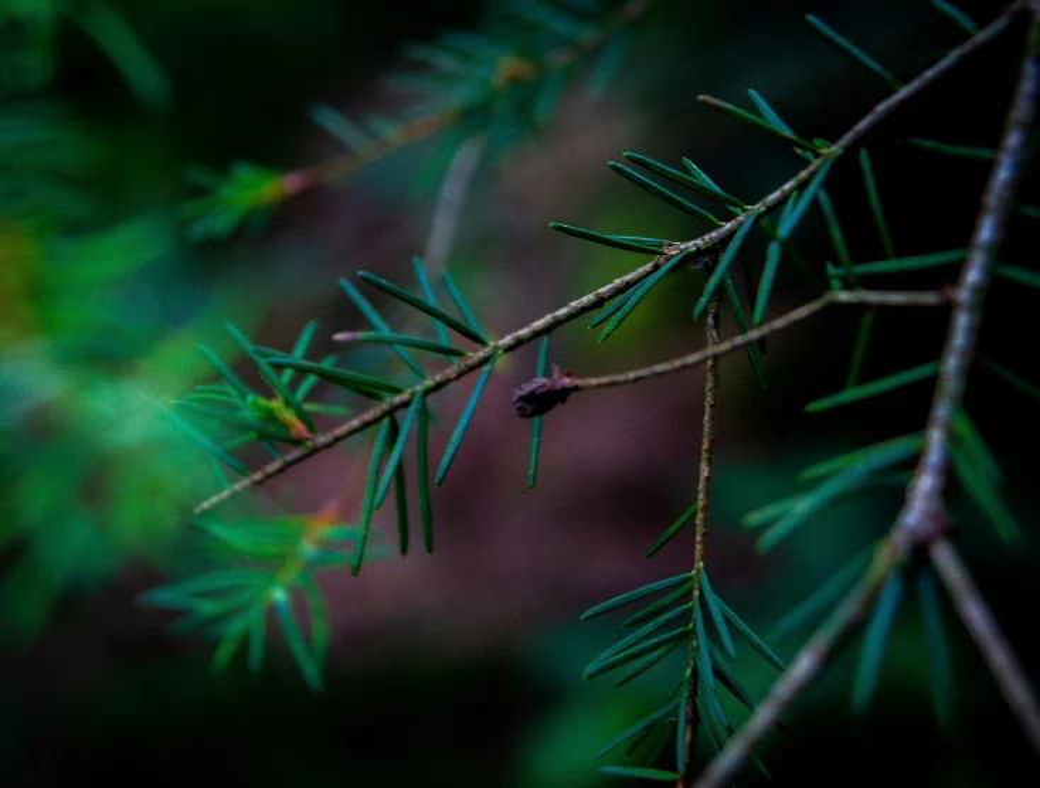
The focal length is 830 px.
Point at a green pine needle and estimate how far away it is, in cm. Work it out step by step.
Pixel: (537, 418)
Opposite edges: (530, 489), (546, 335)
Size in the image = √((546 − 530)² + (489 − 335)²) = 155 px
Physical size ≈ 1.9 cm
Distance = focal length × physical size / size in the image = 830 × 1.9 / 155 = 10.2 cm
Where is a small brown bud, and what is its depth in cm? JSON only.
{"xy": [543, 393], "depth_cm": 9.6}
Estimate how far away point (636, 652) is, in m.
0.096
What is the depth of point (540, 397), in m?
0.096
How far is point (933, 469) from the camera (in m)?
0.075
